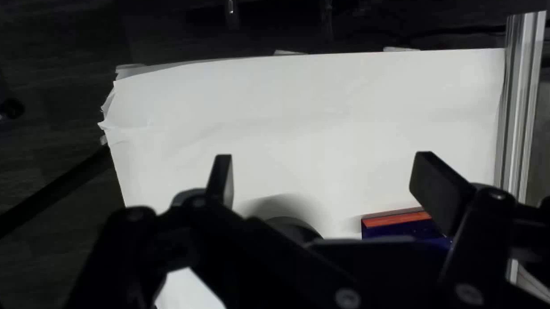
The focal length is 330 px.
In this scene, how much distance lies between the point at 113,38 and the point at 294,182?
1167mm

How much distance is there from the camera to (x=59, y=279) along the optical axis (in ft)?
5.598

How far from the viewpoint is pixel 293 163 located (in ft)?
1.930

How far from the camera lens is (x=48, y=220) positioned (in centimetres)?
163.6

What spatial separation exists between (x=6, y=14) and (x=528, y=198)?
6.119 feet

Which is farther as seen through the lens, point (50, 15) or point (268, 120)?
point (50, 15)

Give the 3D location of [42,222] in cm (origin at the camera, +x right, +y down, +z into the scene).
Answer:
(-116.2, 34.3, 163.7)

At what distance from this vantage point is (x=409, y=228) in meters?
0.638

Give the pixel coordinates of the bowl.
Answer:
(293, 229)

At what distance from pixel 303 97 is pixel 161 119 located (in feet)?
0.779

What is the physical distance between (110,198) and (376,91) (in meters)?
1.484

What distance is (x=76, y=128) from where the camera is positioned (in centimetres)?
146.2

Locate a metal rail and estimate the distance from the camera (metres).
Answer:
(518, 110), 0.592 metres

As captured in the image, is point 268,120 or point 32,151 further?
point 32,151

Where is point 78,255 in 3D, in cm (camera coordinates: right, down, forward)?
(-101.0, 52.0, 168.5)

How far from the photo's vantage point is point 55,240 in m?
1.663

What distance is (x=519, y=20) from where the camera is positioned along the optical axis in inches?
21.19

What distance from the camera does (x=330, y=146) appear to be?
586 millimetres

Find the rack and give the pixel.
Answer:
[397, 225]
